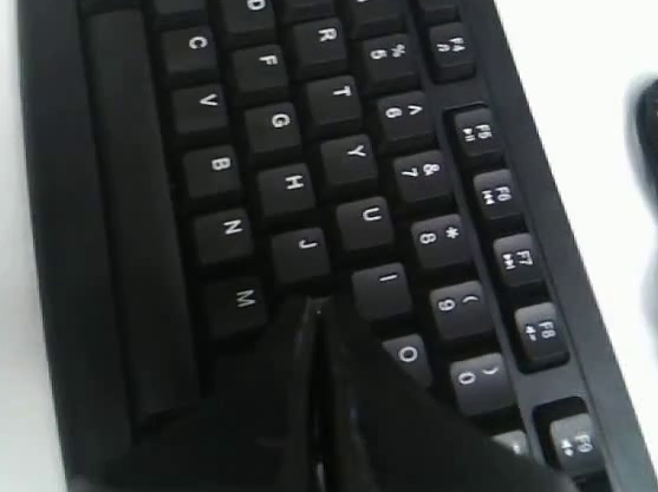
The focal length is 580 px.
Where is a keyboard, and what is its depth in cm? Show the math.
Position in the image: (262, 123)
Edges: (34, 228), (568, 228)
Apparent span = 568 - 34 = 534 px
Physical span ≈ 14.9 cm
Distance from the camera = focal length × physical span / apparent span = 580 × 14.9 / 534 = 16.2 cm
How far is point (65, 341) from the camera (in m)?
0.153
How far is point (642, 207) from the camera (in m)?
0.193
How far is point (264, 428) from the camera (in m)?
0.067
